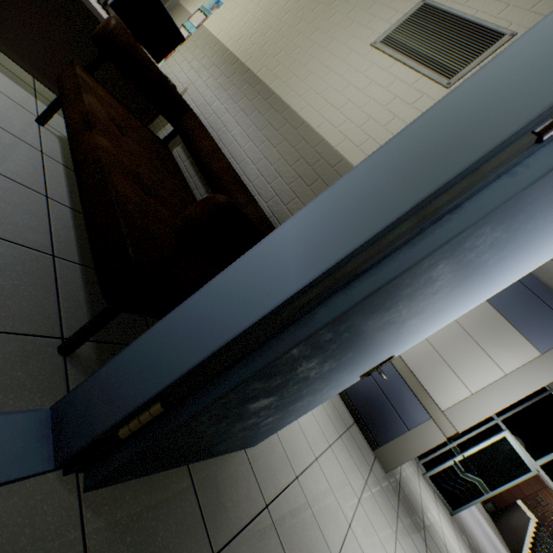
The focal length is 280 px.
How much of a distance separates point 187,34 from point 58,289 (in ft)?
11.3

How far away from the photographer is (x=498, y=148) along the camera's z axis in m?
0.63

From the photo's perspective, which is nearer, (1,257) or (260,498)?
(1,257)

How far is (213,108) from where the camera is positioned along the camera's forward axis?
2.60 metres

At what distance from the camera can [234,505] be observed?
140cm

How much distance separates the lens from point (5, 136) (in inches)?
67.1

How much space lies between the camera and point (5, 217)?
4.39ft

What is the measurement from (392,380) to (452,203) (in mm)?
4177

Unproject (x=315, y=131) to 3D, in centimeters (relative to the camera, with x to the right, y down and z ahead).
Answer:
(29, -105, 201)

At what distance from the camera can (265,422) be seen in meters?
1.34

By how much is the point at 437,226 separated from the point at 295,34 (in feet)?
8.72

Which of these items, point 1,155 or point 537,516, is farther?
point 537,516

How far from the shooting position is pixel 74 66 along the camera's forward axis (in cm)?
187

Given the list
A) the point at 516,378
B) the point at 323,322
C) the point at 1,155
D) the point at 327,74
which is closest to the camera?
the point at 323,322

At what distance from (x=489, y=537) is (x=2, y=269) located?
13998mm

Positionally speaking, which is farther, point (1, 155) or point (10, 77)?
point (10, 77)

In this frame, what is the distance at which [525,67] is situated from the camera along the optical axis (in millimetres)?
646

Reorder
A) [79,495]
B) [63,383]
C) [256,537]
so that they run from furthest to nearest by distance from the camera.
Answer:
[256,537], [63,383], [79,495]

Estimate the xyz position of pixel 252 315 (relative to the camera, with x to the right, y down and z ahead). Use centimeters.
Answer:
(-6, 11, 75)

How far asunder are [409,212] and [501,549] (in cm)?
1511

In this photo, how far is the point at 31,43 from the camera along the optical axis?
2.05 metres

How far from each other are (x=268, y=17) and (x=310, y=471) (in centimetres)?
412

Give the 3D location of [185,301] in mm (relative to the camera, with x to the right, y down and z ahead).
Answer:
(-284, 79, 860)
